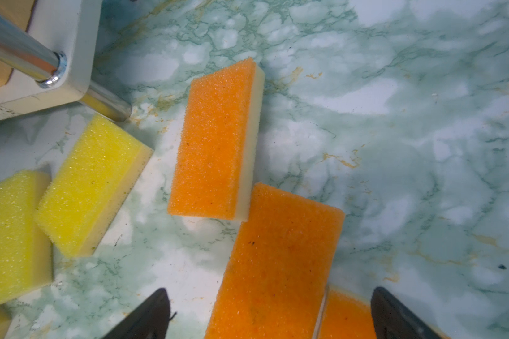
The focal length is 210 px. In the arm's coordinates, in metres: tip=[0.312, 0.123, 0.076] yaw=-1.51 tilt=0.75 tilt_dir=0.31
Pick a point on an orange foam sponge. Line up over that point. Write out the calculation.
Orange foam sponge: at (272, 288)
Spot straight below the gripper: (282, 279)
Gap right in the image ≈ -0.006 m
Gap up in the image ≈ -0.006 m
Image right, in the arm's axes = (cos(yaw), sin(yaw)) = (cos(-1.51), sin(-1.51)) = (0.061, -0.998)
Image up, in the arm's axes = (-sin(yaw), cos(yaw)) = (0.998, 0.061)
Move = gap right * image right + gap up * image up = -0.006 * (0.061, -0.998) + (-0.006) * (0.998, 0.061) = (-0.006, 0.006) m
Goal = tip + move = (0.312, 0.123) + (-0.006, 0.006) = (0.306, 0.129) m
Distance to move = sqrt((-0.006)^2 + 0.006^2) = 0.008 m
Lined up before the move (within 0.02 m)? 0.008 < 0.02, so yes
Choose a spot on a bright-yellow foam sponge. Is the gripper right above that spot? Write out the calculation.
Bright-yellow foam sponge: at (91, 186)
Spot straight below the gripper: (282, 279)
Gap right in the image ≈ -0.178 m
Gap up in the image ≈ 0.069 m
Image right, in the arm's axes = (cos(yaw), sin(yaw)) = (cos(-1.51), sin(-1.51)) = (0.061, -0.998)
Image up, in the arm's axes = (-sin(yaw), cos(yaw)) = (0.998, 0.061)
Move = gap right * image right + gap up * image up = -0.178 * (0.061, -0.998) + 0.069 * (0.998, 0.061) = (0.058, 0.182) m
Goal = tip + move = (0.312, 0.123) + (0.058, 0.182) = (0.370, 0.305) m
Distance to move = sqrt(0.058^2 + 0.182^2) = 0.191 m
Lined up (within 0.02 m)? 0.191 >= 0.02, so no
